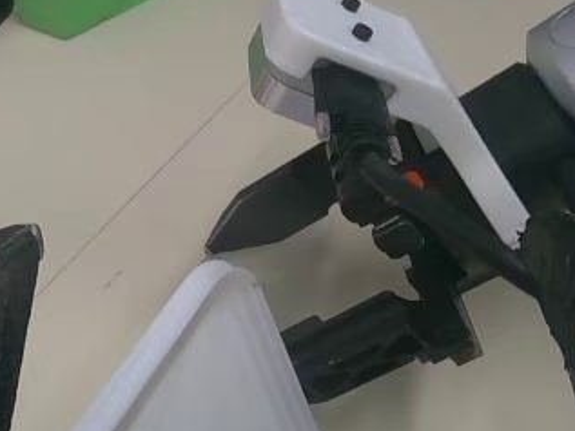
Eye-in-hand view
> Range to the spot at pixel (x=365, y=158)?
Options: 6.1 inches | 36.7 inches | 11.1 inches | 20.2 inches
6.1 inches
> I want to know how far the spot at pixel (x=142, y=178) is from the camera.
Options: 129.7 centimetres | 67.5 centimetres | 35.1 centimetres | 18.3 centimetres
35.1 centimetres
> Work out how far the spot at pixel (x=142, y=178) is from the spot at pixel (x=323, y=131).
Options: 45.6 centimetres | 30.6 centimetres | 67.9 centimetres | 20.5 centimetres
20.5 centimetres
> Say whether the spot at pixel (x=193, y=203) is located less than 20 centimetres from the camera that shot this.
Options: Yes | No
No
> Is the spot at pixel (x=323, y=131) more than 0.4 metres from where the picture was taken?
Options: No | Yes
No
